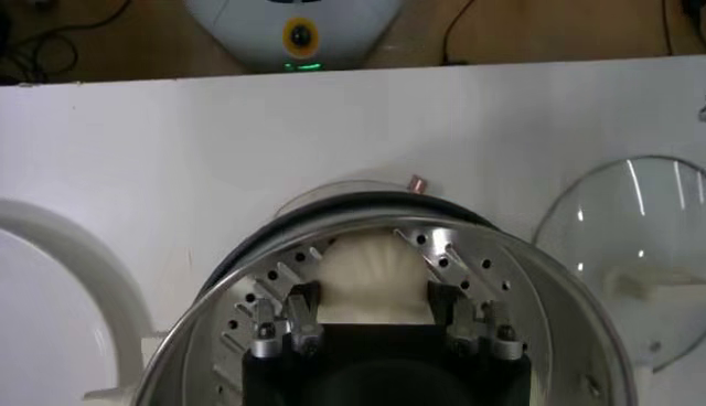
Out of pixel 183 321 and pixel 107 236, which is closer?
pixel 183 321

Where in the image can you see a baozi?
[374,276]

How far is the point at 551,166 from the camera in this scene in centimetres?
42.2

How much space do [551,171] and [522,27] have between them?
0.91 metres

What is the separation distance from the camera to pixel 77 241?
374 mm

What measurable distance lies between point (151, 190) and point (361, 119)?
232 millimetres

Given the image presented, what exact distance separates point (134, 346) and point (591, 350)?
437 millimetres

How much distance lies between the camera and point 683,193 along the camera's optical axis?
0.44 meters

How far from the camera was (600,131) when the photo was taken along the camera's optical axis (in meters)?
0.42

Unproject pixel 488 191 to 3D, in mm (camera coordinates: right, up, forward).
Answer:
(152, 15, 417)

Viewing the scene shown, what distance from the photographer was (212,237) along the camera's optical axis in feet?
1.28

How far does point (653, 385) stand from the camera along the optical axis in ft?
1.58

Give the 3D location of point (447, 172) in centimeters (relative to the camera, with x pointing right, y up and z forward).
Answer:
(10.2, 3.6, 40.9)

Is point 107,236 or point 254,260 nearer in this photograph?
point 254,260

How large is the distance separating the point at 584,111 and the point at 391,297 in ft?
1.14

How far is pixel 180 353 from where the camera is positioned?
23.1 cm

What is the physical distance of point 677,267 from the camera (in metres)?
0.46

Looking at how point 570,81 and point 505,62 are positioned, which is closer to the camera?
point 570,81
